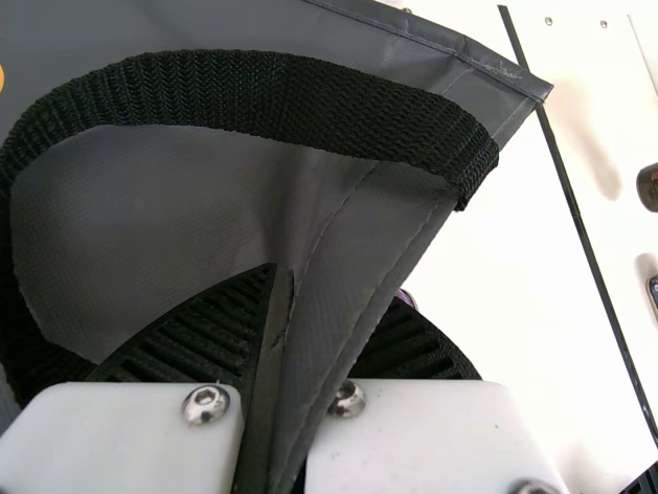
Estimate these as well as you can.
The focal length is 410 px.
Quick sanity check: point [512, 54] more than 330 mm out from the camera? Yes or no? yes
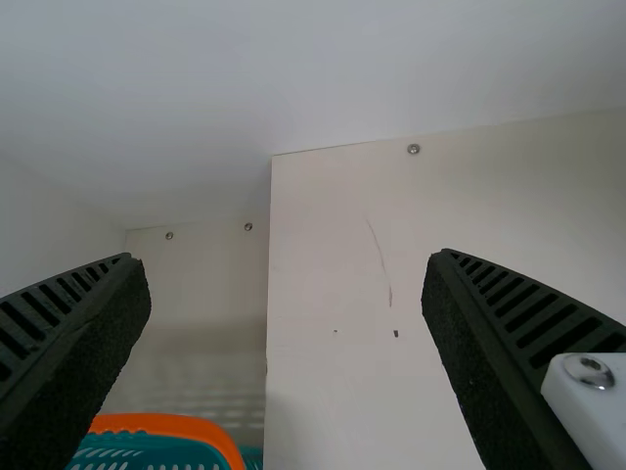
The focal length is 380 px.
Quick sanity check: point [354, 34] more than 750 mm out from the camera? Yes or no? no
